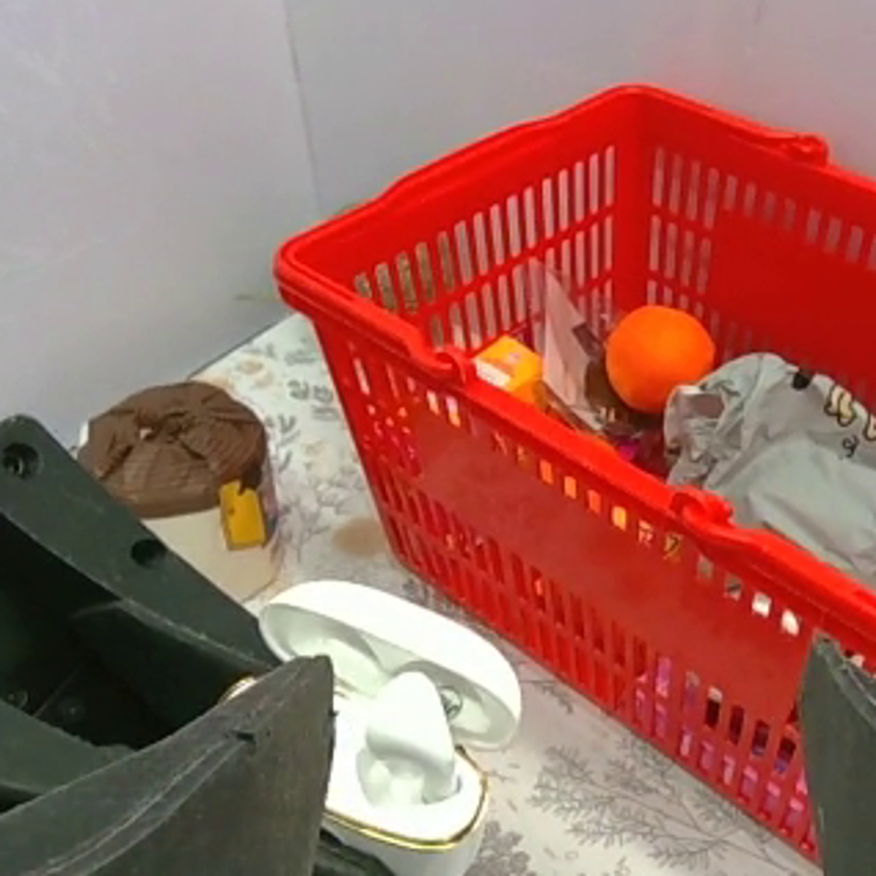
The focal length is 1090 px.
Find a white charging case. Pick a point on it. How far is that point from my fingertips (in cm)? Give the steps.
Where the fingertips would meet: at (566, 680), depth: about 14.9 cm
White charging case: at (406, 797), depth: about 19.1 cm
Forward = object depth - fingertip depth = 19.1 - 14.9 = 4.2 cm
Right of the fingertips: about -2.9 cm
Down from the fingertips: about 2.6 cm
Straight-line distance = sqrt(forward^2 + right^2 + down^2) = sqrt(4.2^2 + (-2.9)^2 + 2.6^2) = 5.7 cm
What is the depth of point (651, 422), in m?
0.776
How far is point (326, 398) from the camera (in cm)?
88.0
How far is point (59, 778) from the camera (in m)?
0.192
